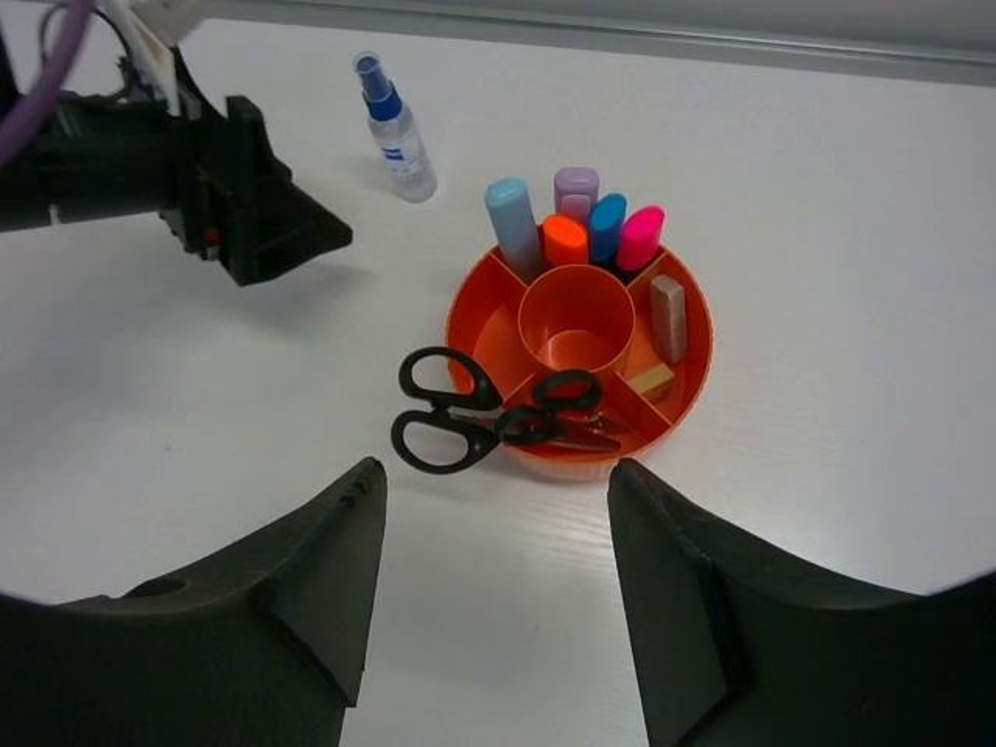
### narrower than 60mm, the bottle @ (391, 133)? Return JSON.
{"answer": true}

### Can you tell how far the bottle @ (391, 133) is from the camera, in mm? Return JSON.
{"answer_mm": 415}

